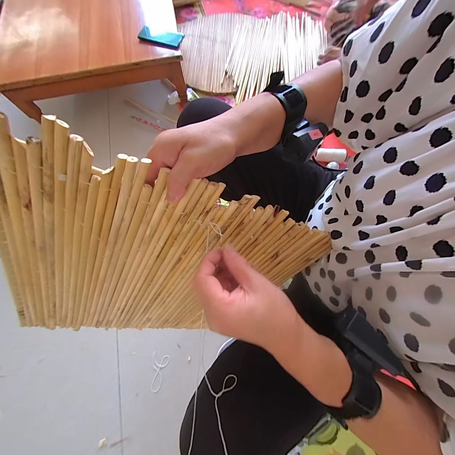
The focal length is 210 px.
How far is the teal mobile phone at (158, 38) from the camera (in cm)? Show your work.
Edges: (138, 33), (182, 42)
True size across the line of sight ~ 16.5 cm
Size in the image = sqrt((182 - 138)**2 + (42 - 33)**2) = 45 px
Distance from the camera = focal length * true size / size in the image = 210 * 16.5 / 45 = 77.0 cm
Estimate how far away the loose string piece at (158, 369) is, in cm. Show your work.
Edges: (155, 352), (152, 392)
True size across the line of sight ~ 12.7 cm
Size in the image = sqrt((155 - 152)**2 + (392 - 352)**2) = 40 px
Distance from the camera = focal length * true size / size in the image = 210 * 12.7 / 40 = 66.7 cm
